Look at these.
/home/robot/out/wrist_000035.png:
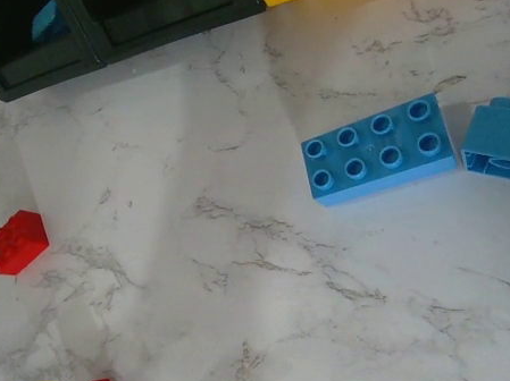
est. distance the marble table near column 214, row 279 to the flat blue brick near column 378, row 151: 4.5in
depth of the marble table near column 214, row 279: 10.5in
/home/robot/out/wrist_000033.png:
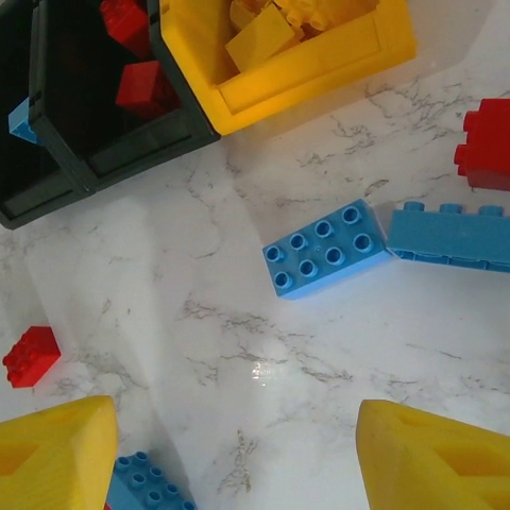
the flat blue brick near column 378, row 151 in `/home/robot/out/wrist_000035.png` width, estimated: 1.3in
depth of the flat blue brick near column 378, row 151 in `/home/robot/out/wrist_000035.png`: 8.1in
